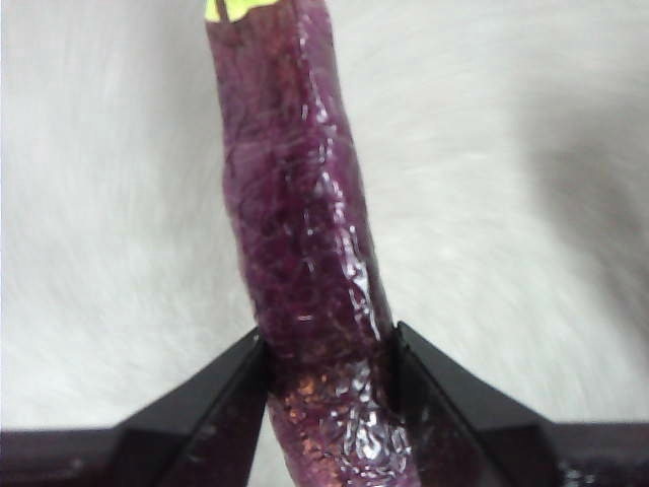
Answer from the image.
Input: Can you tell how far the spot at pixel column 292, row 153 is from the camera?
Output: 10.9 cm
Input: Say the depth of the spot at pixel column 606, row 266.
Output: 32.1 cm
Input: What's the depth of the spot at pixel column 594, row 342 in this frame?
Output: 31.4 cm
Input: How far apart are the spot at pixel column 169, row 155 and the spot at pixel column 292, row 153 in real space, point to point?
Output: 20.8 cm
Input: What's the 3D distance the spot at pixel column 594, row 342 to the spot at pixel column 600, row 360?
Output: 1.3 cm
